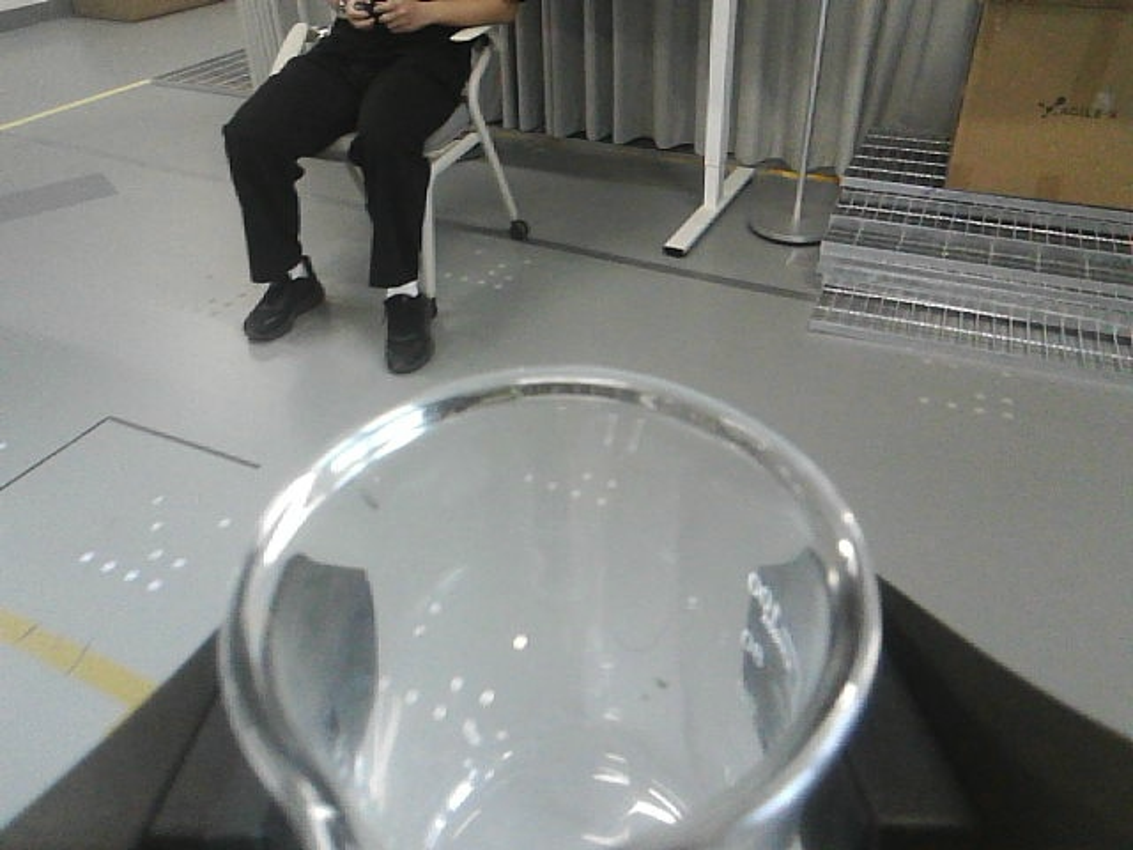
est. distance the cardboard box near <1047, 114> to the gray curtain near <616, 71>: 1432 millimeters.
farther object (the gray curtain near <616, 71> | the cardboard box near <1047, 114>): The gray curtain.
